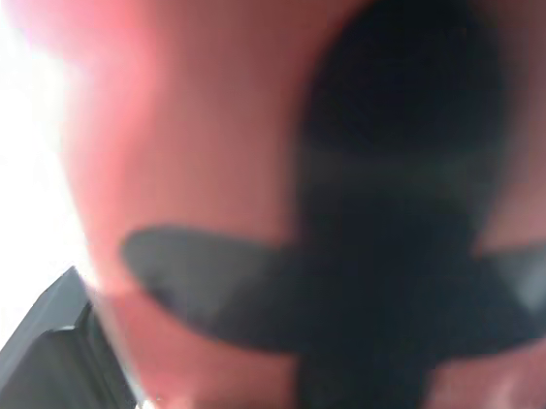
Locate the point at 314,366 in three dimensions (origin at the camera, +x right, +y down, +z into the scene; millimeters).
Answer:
(8, 30, 71)

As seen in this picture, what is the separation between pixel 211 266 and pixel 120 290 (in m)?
0.018

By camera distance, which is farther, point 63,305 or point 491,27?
point 63,305

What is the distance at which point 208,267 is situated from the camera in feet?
0.203

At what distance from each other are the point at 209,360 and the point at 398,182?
47 millimetres

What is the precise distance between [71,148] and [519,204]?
0.215ft

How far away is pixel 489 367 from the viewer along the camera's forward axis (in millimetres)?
67

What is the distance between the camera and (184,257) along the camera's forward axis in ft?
0.202

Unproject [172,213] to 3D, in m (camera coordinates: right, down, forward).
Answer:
(-0.015, 0.001, 0.058)

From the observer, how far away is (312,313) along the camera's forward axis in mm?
63

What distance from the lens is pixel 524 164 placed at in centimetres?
5.0

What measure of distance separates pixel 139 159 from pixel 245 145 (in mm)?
16

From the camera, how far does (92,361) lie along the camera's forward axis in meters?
0.065

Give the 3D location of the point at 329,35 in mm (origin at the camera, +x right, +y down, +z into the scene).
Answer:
(6, -20, 43)

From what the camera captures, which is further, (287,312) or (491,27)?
(287,312)

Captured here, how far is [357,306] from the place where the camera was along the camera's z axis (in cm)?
6.2

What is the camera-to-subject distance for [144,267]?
6.4 cm

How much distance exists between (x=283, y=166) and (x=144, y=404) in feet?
0.172

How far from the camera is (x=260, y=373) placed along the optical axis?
0.072m

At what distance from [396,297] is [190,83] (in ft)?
0.145
